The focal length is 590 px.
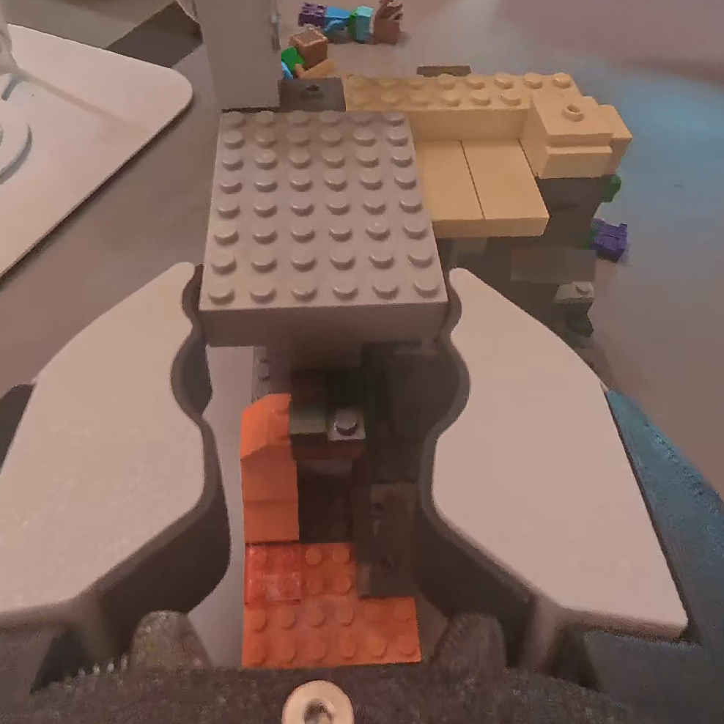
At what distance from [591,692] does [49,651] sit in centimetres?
5.0

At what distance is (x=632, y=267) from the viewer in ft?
0.845

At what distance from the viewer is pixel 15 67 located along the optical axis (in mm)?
298

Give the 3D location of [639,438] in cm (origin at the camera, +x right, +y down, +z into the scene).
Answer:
(3.9, 1.0, 8.7)

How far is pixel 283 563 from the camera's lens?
17.3cm

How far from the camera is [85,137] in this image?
0.278m

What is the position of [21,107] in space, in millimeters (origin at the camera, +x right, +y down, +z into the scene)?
(-179, -135, 288)

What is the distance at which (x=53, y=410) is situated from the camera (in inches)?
3.28

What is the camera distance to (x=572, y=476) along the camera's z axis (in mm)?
80

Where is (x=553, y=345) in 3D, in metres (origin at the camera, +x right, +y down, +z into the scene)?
(0.033, -0.004, 0.104)

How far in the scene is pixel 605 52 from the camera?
357 millimetres

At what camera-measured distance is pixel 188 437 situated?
0.266ft

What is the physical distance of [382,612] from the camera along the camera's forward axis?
17.1 cm
